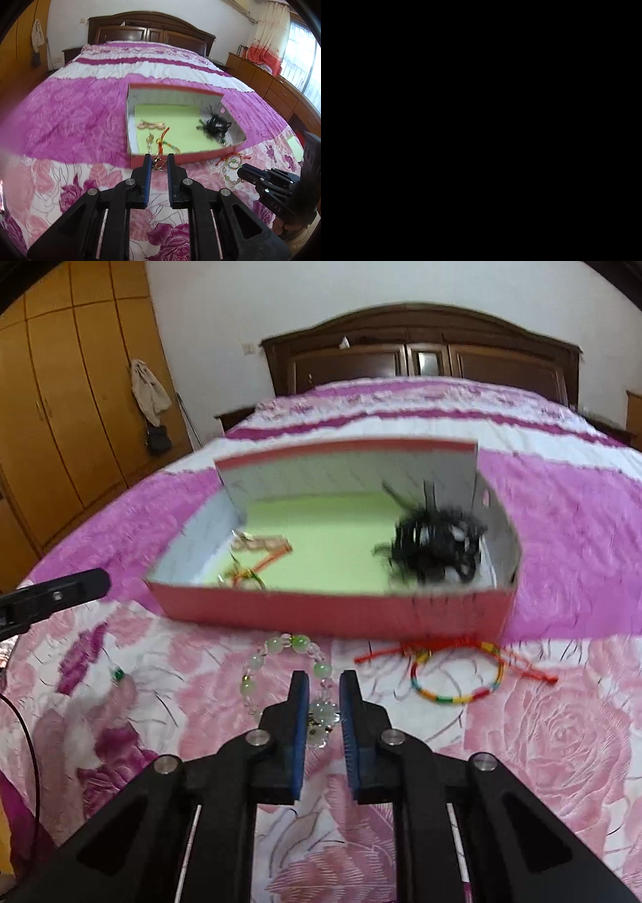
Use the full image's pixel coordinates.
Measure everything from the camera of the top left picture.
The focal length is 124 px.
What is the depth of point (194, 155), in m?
0.207
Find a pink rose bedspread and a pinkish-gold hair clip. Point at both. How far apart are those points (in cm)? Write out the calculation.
Pink rose bedspread: pixel (70, 120), depth: about 24.2 cm
Pinkish-gold hair clip: pixel (151, 125), depth: about 28.7 cm
Gap across the image: about 19.7 cm
Depth gap = 28.7 - 24.2 = 4.5 cm
Distance = sqrt(gap across the image^2 + depth gap^2) = sqrt(19.7^2 + 4.5^2) = 20.2 cm
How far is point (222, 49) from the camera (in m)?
1.753
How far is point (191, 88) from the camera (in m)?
0.295
